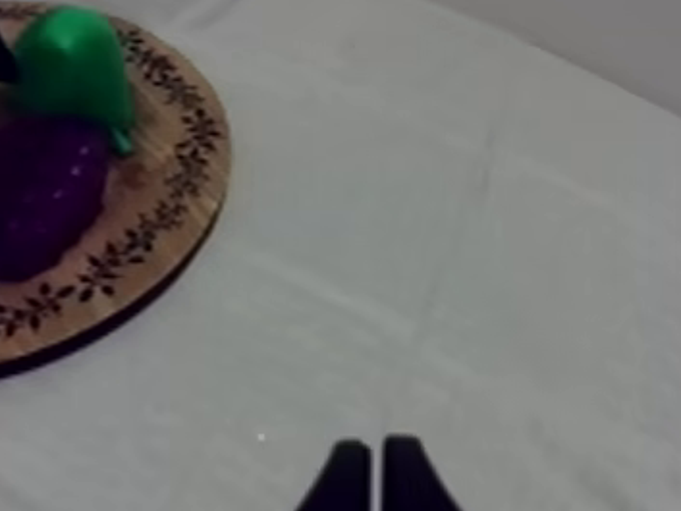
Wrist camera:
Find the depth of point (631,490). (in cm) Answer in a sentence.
The z-distance from the camera to point (631,490) is 30.4 centimetres.
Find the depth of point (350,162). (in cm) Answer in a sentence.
The z-distance from the camera to point (350,162) is 43.1 centimetres.
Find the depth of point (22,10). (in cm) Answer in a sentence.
The z-distance from the camera to point (22,10) is 46.5 centimetres.
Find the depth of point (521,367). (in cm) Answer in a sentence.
The z-distance from the camera to point (521,367) is 34.5 centimetres.
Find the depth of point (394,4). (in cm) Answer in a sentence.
The z-distance from the camera to point (394,4) is 58.9 centimetres.
